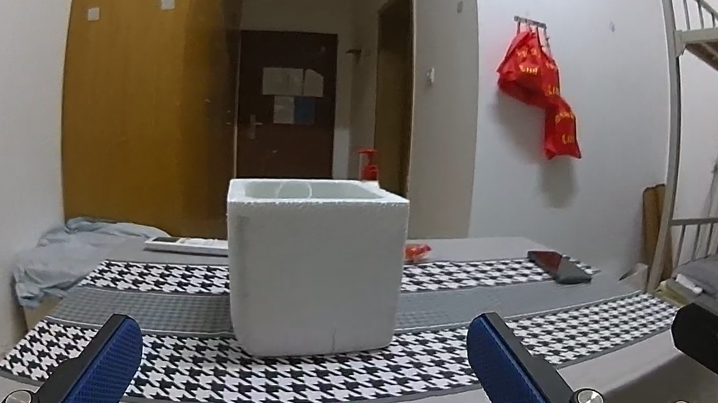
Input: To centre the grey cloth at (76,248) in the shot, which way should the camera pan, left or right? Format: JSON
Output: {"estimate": "left"}
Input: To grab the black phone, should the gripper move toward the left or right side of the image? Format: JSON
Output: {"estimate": "right"}
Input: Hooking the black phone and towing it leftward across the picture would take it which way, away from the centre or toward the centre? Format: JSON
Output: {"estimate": "toward the centre"}
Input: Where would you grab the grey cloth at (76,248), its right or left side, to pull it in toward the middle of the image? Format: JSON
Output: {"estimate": "right"}
